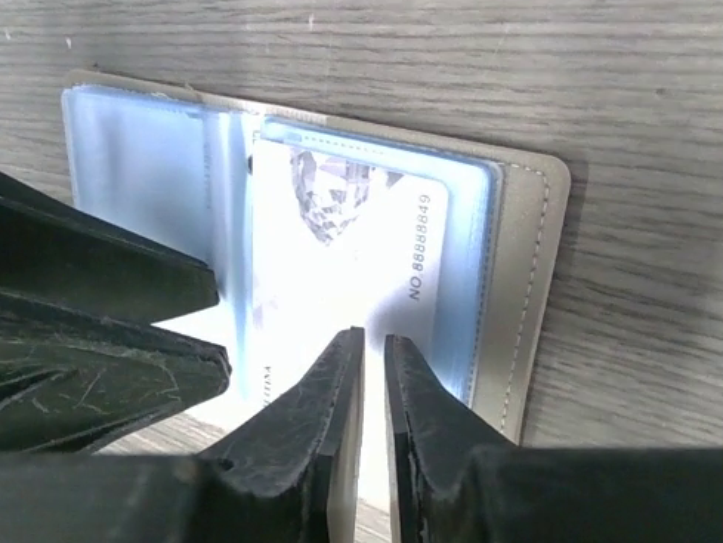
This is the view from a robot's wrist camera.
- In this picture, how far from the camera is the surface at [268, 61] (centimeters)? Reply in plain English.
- In camera coordinates, the surface at [268, 61] has a depth of 16.2 centimeters.
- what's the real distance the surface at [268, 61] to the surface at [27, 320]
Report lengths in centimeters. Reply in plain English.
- The distance of the surface at [268, 61] from the surface at [27, 320] is about 8.3 centimeters.
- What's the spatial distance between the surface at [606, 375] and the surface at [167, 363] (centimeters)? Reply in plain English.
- The real-world distance between the surface at [606, 375] and the surface at [167, 363] is approximately 9.7 centimeters.
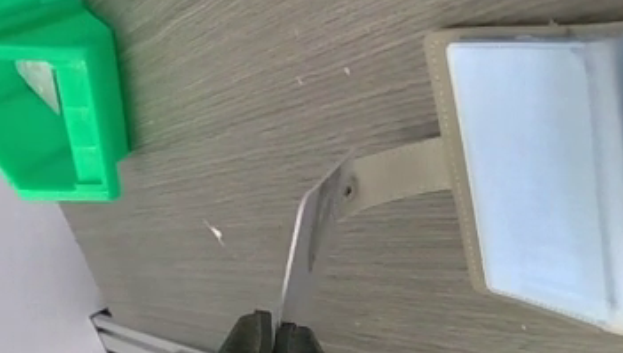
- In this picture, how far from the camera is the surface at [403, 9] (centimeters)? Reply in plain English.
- In camera coordinates, the surface at [403, 9] has a depth of 28.2 centimeters.
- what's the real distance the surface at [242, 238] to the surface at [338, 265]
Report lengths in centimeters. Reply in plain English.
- The distance of the surface at [242, 238] from the surface at [338, 265] is about 9.1 centimeters.
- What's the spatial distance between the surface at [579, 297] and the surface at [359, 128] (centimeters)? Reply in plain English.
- The real-world distance between the surface at [579, 297] and the surface at [359, 128] is approximately 11.8 centimeters.
